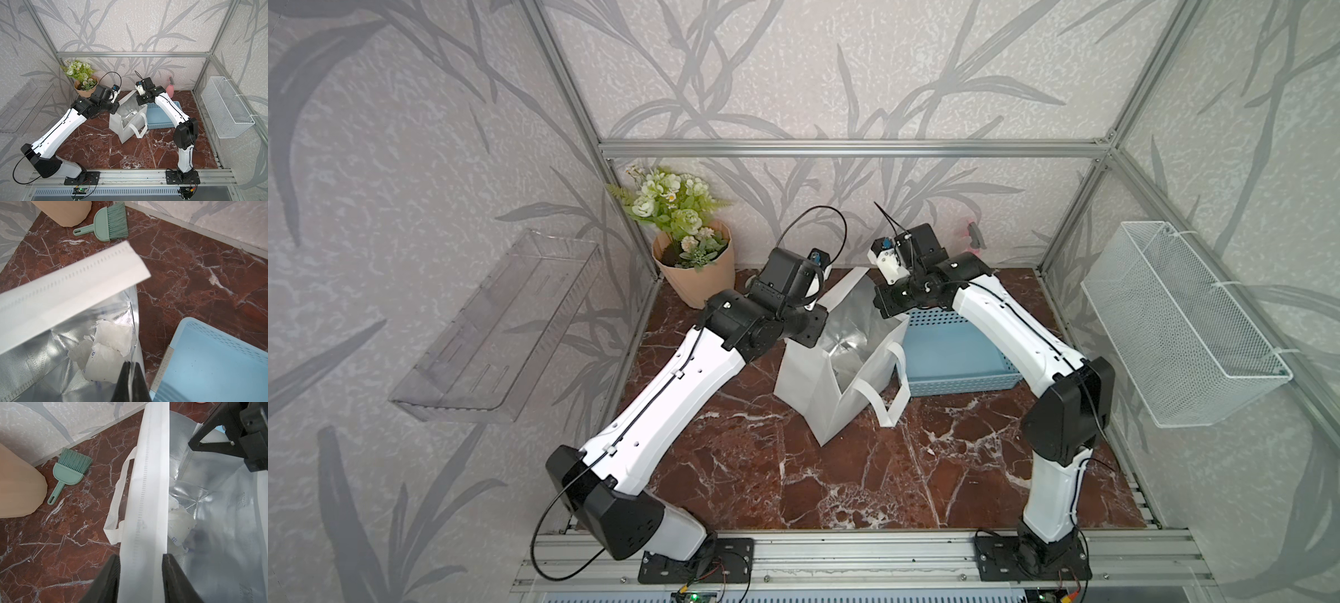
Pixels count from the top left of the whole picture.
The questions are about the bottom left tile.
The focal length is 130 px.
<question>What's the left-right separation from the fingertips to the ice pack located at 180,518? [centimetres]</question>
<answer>right by 10.3 centimetres</answer>
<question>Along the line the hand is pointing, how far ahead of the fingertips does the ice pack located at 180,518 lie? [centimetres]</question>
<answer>20.2 centimetres</answer>
